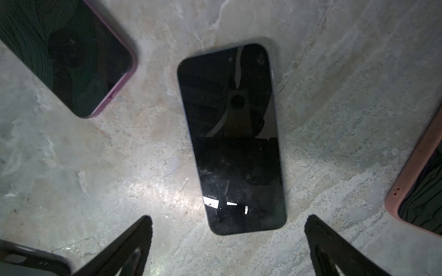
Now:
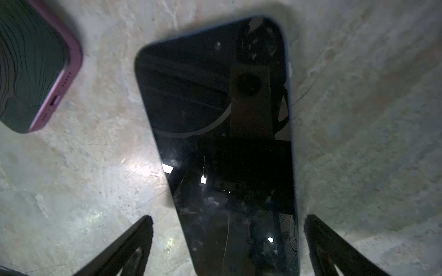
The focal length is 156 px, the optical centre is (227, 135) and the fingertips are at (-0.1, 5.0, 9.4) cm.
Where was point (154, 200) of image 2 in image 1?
[178, 169]
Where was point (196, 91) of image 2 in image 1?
[215, 87]
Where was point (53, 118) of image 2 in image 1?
[107, 108]
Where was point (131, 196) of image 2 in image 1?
[161, 167]
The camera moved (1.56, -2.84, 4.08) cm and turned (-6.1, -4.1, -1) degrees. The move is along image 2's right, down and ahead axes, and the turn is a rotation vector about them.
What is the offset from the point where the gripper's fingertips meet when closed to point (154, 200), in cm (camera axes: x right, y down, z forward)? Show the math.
Match in image 1: (178, 169)
Lens distortion: small
With the camera's turn undone = (178, 169) rotated by (6.1, 4.1, 1) degrees = (190, 151)
Parallax in y = 151 − 200 = -49 px
Pixels from centre = 151 − 135 = 16 px
Depth = (focal length × move down − pixels from centre × move ahead) / parallax = (156 × (-2.84) − 16 × 4.08) / (-49) = (-443.04 − 65.28) / (-49) = -508.32 / (-49) = 10.4 cm
Right of the camera ≈ -4.9 cm
Down from the camera ≈ 4.0 cm
Offset = (right, down, depth) − fingertips = (-4.9, 4.0, 10.4) − (-0.1, 5.0, 9.4) = (-4.8, -1.0, 1.0) cm
If I closed now, would that point be between the fingertips? maybe
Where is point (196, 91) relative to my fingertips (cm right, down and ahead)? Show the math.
Match in image 1: (215, 87)
Lens distortion: small
With the camera's turn undone = (215, 87) rotated by (6.1, 4.1, 1) degrees = (227, 68)
Parallax in x = 227 − 196 = 31 px
Pixels from centre = 227 − 227 = 0 px
Depth = (focal length × move right − pixels from centre × move ahead) / parallax = (156 × 1.56 − 0 × 4.08) / 31 = (243.36 − 0) / 31 = 243.36 / 31 = 7.9 cm
Right of the camera = (x − centre x) × depth / focal length = (196 − 227) × 7.9 / 156 = -1.6 cm
Down from the camera = (y − centre y) × depth / focal length = (91 − 135) × 7.9 / 156 = -2.2 cm
Offset = (right, down, depth) − fingertips = (-1.6, -2.2, 7.9) − (-0.1, 5.0, 9.4) = (-1.5, -7.2, -1.5) cm
If I closed now, would that point be between the fingertips? no
